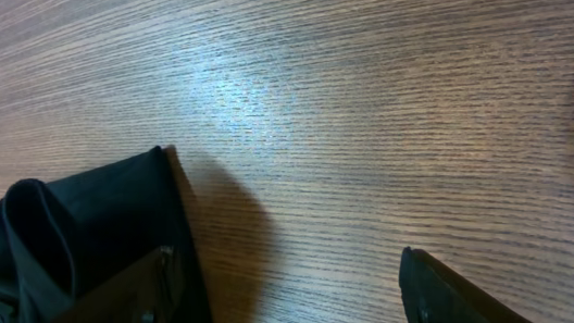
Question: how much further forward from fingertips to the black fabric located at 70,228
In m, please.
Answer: The black fabric located at 70,228 is 0.068 m ahead.

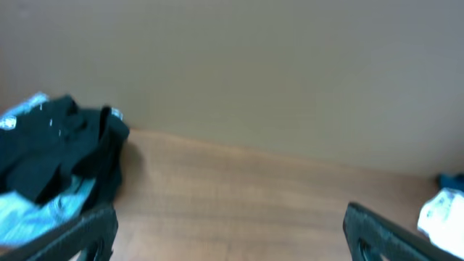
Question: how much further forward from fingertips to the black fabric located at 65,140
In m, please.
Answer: The black fabric located at 65,140 is 0.281 m ahead.

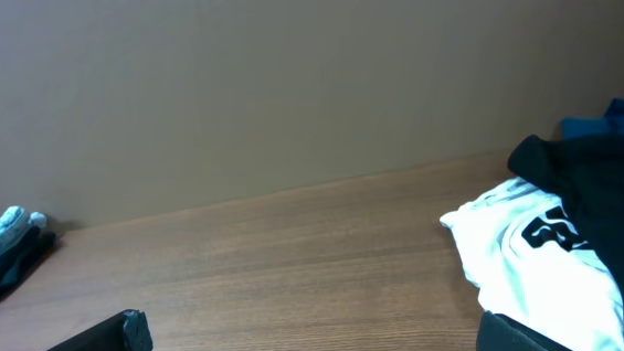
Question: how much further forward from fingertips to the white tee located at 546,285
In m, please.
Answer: The white tee located at 546,285 is 0.171 m ahead.

